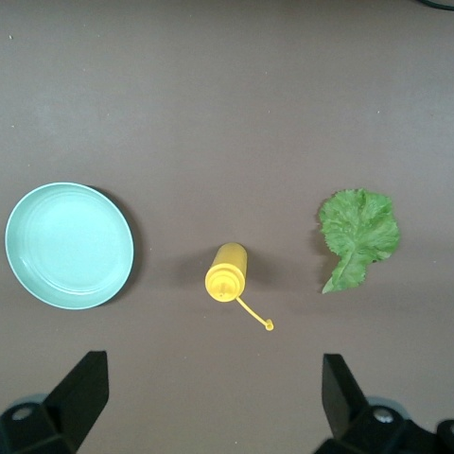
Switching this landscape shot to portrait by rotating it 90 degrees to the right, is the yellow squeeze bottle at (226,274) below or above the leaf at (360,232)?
Above.

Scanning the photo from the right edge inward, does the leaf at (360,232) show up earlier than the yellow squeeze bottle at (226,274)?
Yes.

